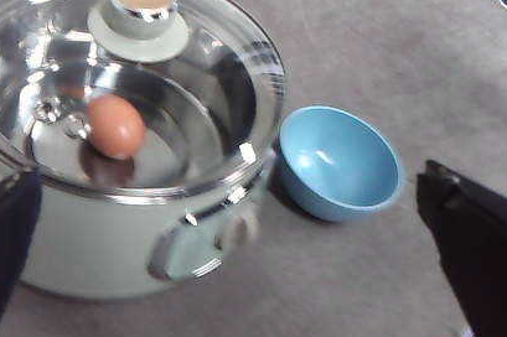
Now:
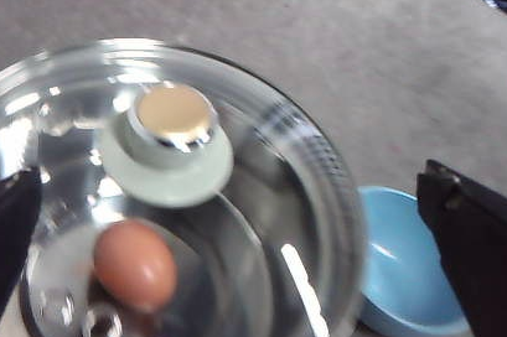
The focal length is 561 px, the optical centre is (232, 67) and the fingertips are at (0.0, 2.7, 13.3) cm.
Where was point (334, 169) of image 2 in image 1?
[277, 68]
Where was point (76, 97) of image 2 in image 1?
[78, 0]
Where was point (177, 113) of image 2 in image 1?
out of view
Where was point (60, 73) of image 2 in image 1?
out of view
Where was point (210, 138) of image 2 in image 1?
[169, 16]
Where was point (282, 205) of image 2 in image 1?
[234, 97]
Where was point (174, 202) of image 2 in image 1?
[140, 59]
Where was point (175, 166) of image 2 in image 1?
[142, 35]
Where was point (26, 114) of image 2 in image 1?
[39, 7]
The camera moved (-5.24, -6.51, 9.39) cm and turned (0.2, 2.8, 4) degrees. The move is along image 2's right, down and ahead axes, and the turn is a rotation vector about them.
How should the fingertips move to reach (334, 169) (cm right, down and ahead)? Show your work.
Match in image 1: (277, 68)
Lens distortion: small
With the camera's turn undone = (277, 68) rotated by (-0.2, -2.8, -4) degrees = (250, 68)
Shift in y = 68 - 169 = -101 px
Pixels from centre = 68 - 67 = 1 px
Depth = (focal length * move down - pixels from centre * move ahead) / shift = (561 * (-6.51) - 1 * 9.39) / (-101) = (-3652.11 - 9.39) / (-101) = -3661.5 / (-101) = 36.3 cm
Right of the camera = (x - centre x) * depth / focal length = (334 - 232) * 36.3 / 561 = 6.6 cm
Down from the camera = (y - centre y) * depth / focal length = (169 - 67) * 36.3 / 561 = 6.6 cm
Offset = (right, down, depth) - fingertips = (6.6, 6.6, 36.3) - (0.0, 2.7, 13.3) = (6.6, 3.9, 23.0) cm
Would closing now pinch that exact spot? no
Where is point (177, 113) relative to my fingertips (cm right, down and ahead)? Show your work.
Match in image 1: out of view, so can't triangulate
Estimated depth ≈ 29.1 cm
Right of the camera = (x - centre x) * depth / focal length = (177 - 232) * 29.1 / 561 = -2.9 cm
Down from the camera = (y - centre y) * depth / focal length = (113 - 67) * 29.1 / 561 = 2.4 cm
Offset = (right, down, depth) - fingertips = (-2.9, 2.4, 29.1) - (0.0, 2.7, 13.3) = (-2.9, -0.3, 15.8) cm
Would closing now pinch that exact spot? no
